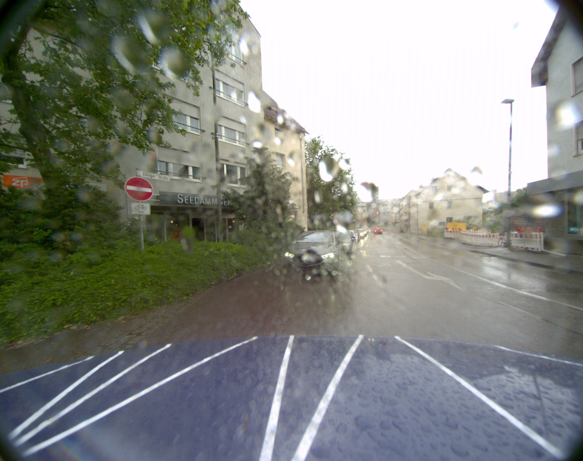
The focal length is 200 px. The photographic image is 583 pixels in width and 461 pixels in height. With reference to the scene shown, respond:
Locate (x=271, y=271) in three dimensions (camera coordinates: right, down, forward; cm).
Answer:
(-87, 156, 829)

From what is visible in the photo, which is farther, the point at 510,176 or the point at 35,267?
the point at 510,176

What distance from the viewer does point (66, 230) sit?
4506 mm

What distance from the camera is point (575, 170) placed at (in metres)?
9.49

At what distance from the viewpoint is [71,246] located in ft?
14.0

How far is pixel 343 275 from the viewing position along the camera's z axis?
7.31m

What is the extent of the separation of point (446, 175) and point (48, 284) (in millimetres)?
46953

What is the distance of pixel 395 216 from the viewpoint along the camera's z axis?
261ft

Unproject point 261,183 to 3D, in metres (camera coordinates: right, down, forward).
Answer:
(-1.45, -2.32, 9.60)

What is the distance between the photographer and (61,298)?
353 centimetres

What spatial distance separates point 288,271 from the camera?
22.6 ft

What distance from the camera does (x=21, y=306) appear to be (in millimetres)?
3347

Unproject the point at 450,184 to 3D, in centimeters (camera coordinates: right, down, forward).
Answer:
(2803, -849, 3642)

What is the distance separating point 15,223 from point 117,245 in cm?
166

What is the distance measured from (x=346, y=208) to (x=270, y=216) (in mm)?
25893

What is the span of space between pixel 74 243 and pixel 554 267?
1519cm

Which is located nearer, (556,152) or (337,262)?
(337,262)

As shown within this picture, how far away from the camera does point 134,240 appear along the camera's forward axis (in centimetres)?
600

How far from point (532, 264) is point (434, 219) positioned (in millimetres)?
33122

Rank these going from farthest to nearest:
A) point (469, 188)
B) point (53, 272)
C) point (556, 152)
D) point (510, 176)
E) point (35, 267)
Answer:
point (469, 188)
point (510, 176)
point (556, 152)
point (35, 267)
point (53, 272)

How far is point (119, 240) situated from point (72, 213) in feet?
3.43

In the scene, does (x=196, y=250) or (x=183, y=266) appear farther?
(x=196, y=250)

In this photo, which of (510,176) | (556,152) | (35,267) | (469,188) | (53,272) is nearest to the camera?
(53,272)
